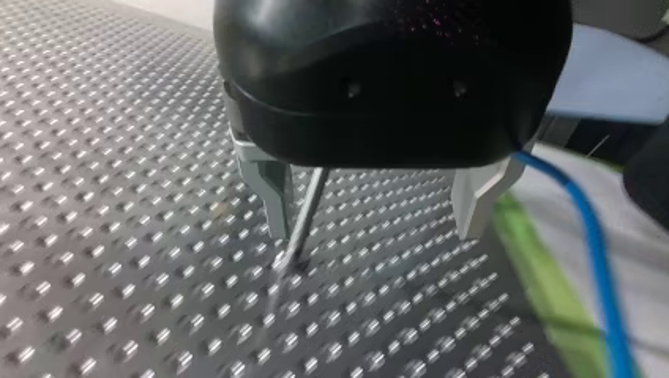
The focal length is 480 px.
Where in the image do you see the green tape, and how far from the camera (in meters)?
[545, 290], 0.313 meters

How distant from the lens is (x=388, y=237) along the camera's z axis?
307mm

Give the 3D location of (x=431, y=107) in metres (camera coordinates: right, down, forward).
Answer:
(0.017, -0.018, 0.088)

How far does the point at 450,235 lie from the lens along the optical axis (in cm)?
33.8

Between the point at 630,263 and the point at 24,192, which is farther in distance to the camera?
the point at 630,263

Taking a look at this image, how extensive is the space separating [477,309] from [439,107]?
20.6cm

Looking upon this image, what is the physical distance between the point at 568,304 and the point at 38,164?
322 mm

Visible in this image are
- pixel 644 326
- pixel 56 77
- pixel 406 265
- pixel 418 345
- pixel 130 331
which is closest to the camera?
pixel 130 331

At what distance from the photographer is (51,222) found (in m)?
0.219

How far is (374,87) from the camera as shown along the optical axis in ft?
0.277

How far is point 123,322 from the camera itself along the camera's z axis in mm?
185

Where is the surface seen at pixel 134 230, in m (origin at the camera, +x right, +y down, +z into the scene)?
(-0.099, 0.013, 0.233)

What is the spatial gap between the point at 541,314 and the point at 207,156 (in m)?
0.234

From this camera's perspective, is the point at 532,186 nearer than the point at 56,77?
No

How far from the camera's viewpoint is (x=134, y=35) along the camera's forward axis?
506 mm

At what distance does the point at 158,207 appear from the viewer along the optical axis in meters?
0.256

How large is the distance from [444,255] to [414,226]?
0.031 meters

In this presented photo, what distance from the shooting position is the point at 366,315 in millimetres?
234
